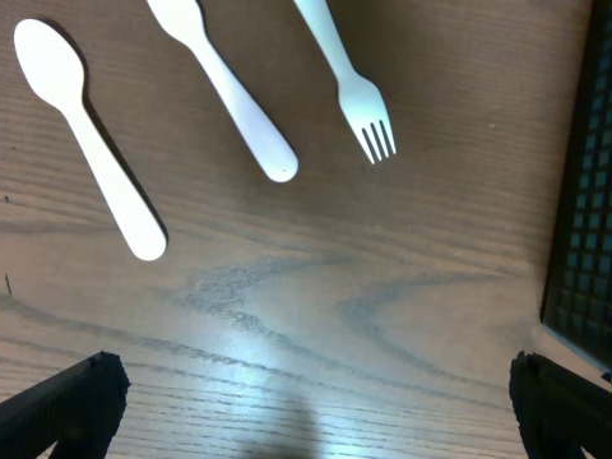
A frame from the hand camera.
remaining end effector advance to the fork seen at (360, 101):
7.8 in
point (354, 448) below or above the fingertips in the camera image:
below
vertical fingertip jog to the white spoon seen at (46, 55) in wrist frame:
up: 2.3 in
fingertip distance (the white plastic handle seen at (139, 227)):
8.0 in
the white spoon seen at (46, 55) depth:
10.0 in
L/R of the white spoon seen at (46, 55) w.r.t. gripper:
left
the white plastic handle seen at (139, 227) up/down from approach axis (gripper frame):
down: 1.6 in
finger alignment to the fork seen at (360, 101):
right: 1.1 in, then up: 1.2 in
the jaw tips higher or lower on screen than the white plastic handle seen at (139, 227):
lower
